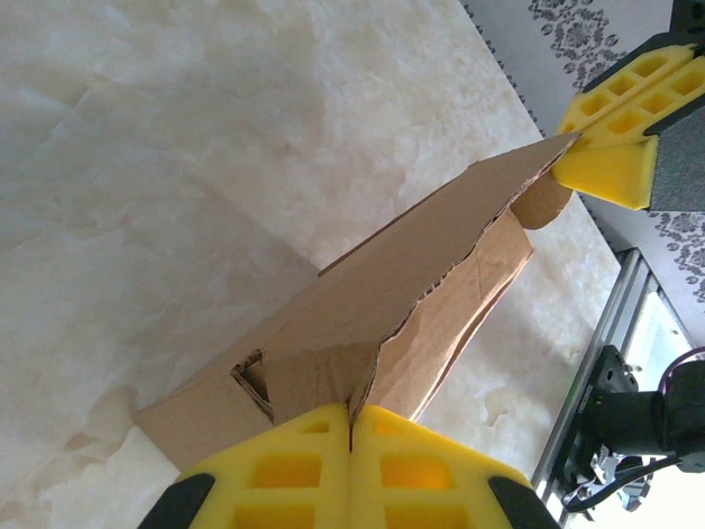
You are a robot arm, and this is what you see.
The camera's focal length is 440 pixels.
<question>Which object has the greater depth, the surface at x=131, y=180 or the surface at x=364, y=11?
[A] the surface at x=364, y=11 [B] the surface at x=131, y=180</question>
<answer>A</answer>
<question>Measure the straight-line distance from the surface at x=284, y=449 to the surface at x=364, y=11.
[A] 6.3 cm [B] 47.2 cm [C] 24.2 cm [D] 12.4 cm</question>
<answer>B</answer>
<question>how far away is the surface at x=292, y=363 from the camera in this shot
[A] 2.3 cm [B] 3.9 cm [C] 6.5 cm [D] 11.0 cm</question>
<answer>D</answer>
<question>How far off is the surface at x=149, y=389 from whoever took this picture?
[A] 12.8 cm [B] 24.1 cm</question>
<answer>B</answer>
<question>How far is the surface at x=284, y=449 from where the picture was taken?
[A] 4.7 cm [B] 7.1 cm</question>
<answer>B</answer>
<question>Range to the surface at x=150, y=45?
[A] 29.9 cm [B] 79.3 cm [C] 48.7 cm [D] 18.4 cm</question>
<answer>A</answer>
